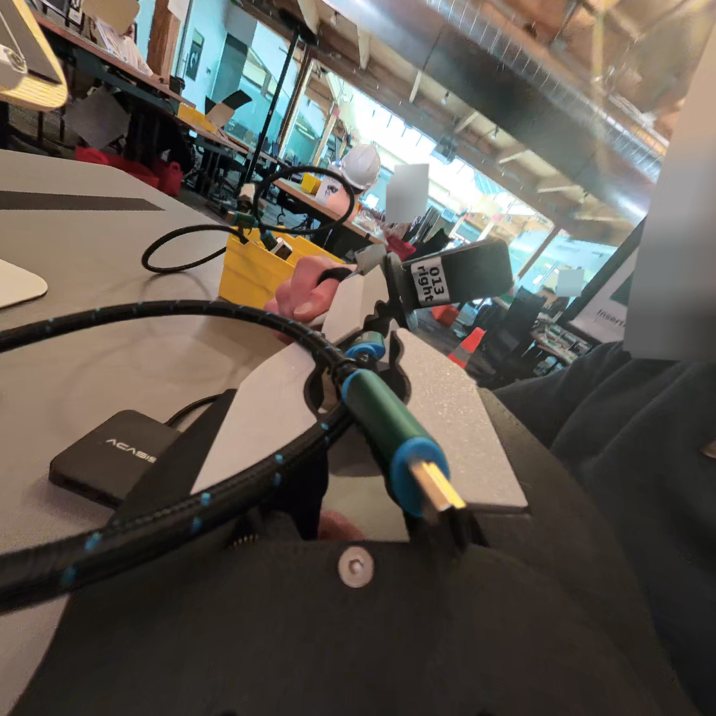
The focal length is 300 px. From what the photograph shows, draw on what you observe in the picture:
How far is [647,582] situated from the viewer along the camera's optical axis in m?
0.205

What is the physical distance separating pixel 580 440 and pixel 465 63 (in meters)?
4.437

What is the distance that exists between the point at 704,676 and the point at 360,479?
23.5 cm

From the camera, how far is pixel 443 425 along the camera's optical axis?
0.262 ft

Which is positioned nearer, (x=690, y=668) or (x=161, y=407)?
(x=690, y=668)

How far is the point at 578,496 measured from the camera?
0.207 ft

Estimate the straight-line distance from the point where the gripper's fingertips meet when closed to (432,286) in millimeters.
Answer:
147

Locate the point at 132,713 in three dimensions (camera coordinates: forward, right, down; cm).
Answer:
(3.6, -2.7, 4.3)

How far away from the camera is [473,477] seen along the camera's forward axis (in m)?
0.067

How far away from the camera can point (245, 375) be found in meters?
0.340

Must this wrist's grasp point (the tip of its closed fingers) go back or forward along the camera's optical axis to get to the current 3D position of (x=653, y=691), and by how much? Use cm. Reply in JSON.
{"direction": "back", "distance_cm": 10.3}

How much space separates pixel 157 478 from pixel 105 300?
359 millimetres

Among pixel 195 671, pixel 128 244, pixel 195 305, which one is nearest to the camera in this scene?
pixel 195 671

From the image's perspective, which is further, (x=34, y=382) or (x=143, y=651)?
(x=34, y=382)

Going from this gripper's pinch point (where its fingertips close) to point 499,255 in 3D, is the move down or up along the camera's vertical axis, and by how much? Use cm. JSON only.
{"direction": "up", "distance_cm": 6.6}

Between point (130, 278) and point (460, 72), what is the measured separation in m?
4.427

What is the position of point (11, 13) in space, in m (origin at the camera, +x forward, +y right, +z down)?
(0.236, -0.273, -0.270)

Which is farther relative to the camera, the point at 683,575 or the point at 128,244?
the point at 128,244

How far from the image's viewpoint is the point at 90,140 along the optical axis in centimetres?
262.4

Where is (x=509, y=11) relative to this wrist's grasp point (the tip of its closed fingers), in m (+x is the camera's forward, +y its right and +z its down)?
(2.645, 1.407, -3.210)

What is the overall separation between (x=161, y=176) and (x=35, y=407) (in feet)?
11.847

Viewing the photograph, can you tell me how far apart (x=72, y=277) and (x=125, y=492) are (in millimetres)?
283

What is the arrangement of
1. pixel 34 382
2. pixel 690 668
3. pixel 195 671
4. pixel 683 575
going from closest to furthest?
pixel 195 671 → pixel 690 668 → pixel 683 575 → pixel 34 382

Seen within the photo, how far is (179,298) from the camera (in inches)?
15.35

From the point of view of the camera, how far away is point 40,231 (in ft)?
1.208

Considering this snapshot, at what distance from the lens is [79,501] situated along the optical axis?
0.178m

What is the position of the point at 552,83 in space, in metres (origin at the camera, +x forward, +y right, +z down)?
(2.972, 1.928, -2.714)
